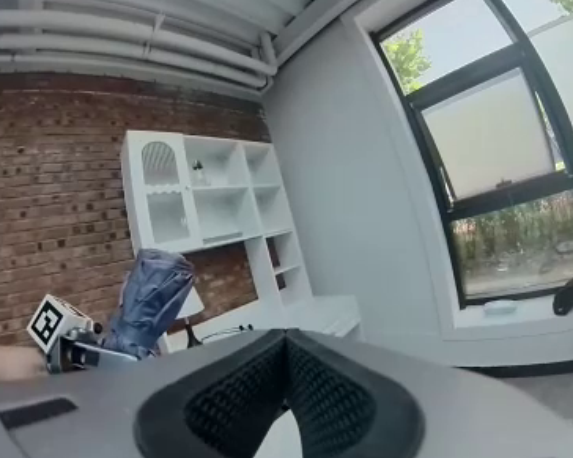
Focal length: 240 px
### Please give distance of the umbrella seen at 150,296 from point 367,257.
I'd say 1.52 metres.

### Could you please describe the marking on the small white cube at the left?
It has a square black-and-white pattern that looks like a printed tracking marker.

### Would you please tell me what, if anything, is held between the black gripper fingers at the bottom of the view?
The black gripper fingers do not appear to be holding anything.

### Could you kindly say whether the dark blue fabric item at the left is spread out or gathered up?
Gathered up

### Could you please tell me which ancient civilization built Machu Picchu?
Machu Picchu was built by the Inca civilization.

